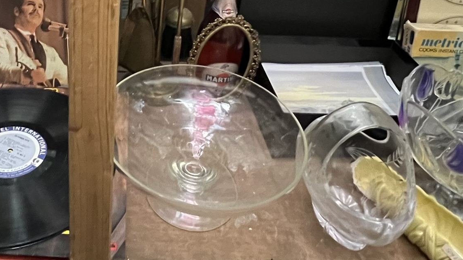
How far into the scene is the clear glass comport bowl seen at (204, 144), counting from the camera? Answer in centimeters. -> 100
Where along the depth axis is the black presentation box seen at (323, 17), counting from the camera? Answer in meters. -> 1.17
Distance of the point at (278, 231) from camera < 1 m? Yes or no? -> yes
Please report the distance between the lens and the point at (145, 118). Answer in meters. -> 1.02
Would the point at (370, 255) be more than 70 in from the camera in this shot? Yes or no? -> no
